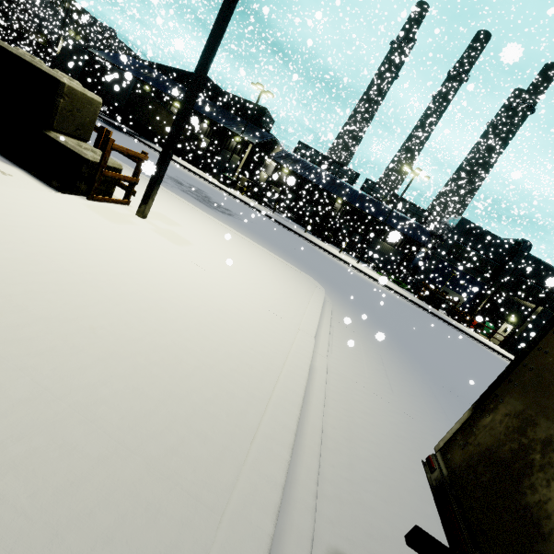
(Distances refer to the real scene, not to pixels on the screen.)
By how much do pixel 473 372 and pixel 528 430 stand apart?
42.6ft

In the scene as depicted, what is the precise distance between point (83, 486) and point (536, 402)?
2.47 metres

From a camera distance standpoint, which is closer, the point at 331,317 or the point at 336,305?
the point at 331,317

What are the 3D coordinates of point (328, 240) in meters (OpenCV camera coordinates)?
(5.87, -4.18, 34.14)

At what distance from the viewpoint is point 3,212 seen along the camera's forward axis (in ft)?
12.3

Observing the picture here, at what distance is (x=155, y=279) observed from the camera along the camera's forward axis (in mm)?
4295

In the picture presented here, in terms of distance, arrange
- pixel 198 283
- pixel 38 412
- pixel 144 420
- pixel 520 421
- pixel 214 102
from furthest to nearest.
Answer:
1. pixel 214 102
2. pixel 198 283
3. pixel 144 420
4. pixel 38 412
5. pixel 520 421

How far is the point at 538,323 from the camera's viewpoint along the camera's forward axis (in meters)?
26.9

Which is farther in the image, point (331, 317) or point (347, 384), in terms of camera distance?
point (331, 317)

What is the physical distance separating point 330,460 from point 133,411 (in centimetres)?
222

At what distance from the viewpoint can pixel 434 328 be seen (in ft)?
60.1

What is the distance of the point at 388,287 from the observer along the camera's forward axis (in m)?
24.9

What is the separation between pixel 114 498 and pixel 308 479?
174cm

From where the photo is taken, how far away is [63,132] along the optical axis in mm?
5902

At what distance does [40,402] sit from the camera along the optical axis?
6.24 ft

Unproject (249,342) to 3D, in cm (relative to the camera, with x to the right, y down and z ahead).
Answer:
(-38, 92, 407)

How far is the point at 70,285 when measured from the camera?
10.3 feet

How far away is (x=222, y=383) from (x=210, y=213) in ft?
36.5

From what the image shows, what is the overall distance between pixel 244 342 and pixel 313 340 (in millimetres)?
1704

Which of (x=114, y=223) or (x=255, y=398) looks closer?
(x=255, y=398)

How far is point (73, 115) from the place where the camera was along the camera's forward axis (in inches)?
231

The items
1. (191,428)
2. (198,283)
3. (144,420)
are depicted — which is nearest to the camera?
(144,420)

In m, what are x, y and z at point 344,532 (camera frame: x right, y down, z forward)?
(0.59, 2.22, 2.54)
